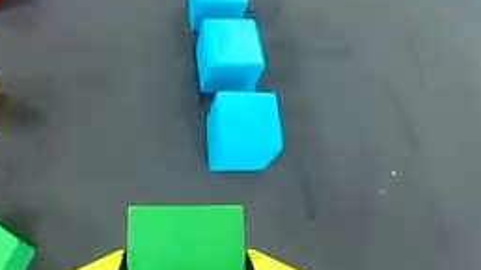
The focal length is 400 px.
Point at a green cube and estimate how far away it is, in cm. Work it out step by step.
Position in the image: (185, 259)
Edge pixels: (127, 262), (247, 262)
Size in pixels = 247 - 127 = 120 px
Physical size ≈ 3.0 cm
Distance = focal length × physical size / size in pixels = 400 × 3.0 / 120 = 10.0 cm
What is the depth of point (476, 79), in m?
0.263
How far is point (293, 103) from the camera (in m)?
0.226
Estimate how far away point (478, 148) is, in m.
0.232
